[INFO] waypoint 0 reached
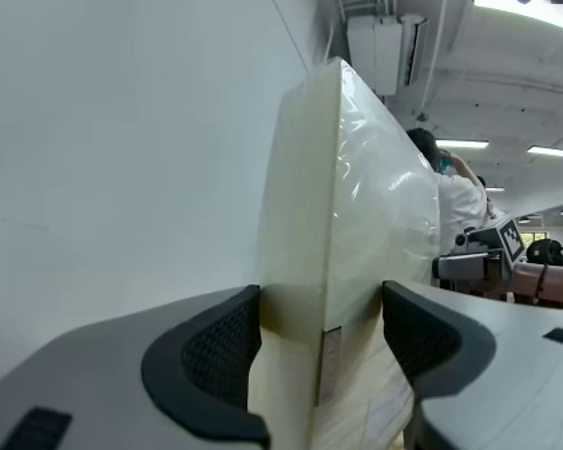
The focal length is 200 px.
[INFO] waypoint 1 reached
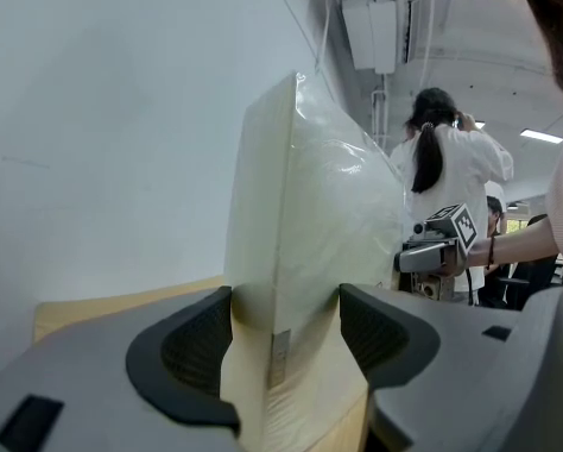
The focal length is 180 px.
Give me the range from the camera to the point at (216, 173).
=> It's roughly 50.5 cm from the lens.
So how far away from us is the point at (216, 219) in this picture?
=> That's 54.4 cm.
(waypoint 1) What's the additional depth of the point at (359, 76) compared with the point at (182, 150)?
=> The point at (359, 76) is 159.8 cm farther back.
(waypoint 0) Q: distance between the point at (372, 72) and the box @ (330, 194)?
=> Around 219.8 cm.
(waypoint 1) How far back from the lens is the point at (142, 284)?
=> Somewhere near 37.0 cm.
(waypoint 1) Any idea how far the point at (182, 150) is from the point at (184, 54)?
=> About 25.2 cm.
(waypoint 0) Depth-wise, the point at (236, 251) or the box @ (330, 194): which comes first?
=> The box @ (330, 194) is closest.
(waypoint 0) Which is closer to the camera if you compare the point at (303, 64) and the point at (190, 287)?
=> Pretty sure it's the point at (190, 287).
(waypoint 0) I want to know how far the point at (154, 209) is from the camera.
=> Maybe 48.5 cm.
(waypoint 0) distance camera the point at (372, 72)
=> 148.7 cm, roughly.
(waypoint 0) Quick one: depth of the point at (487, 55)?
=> 101.3 cm.
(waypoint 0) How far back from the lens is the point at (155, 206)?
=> I'd say 48.6 cm.
